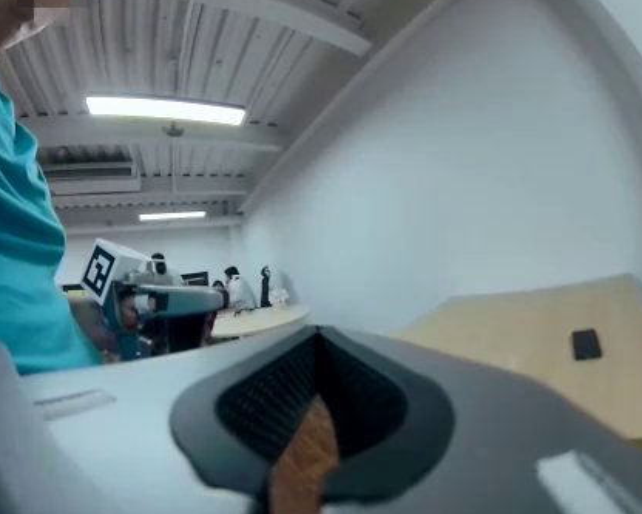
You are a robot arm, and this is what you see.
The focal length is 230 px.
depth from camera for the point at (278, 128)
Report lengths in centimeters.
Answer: 263.5 cm
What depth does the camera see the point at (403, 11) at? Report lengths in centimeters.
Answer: 100.5 cm
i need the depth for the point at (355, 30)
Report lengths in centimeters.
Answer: 123.1 cm
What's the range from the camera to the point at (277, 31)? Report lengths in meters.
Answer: 1.291 m
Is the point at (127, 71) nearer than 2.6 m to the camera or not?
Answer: yes
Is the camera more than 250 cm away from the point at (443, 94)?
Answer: no
